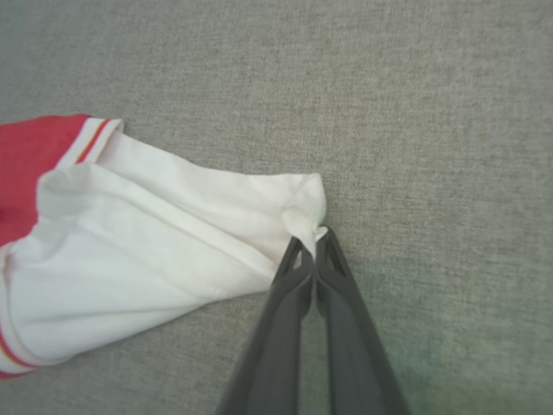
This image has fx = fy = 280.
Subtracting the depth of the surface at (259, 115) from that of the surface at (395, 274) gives -2.5 centimeters.
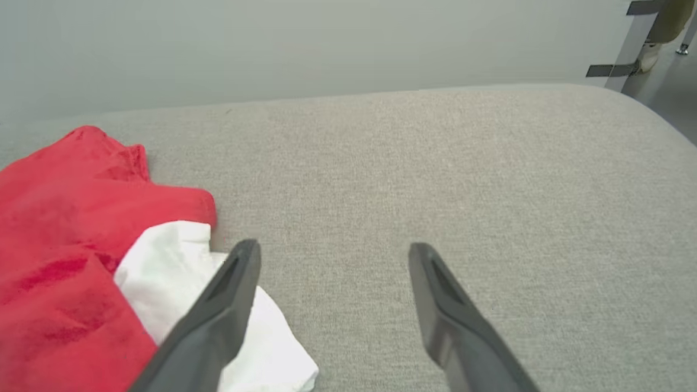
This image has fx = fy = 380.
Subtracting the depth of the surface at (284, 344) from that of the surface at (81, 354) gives -3.9 centimeters.
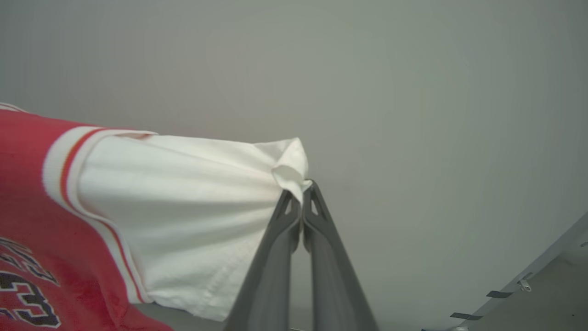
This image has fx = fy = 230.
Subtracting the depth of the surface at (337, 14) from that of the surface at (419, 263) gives 16.1 centimeters.
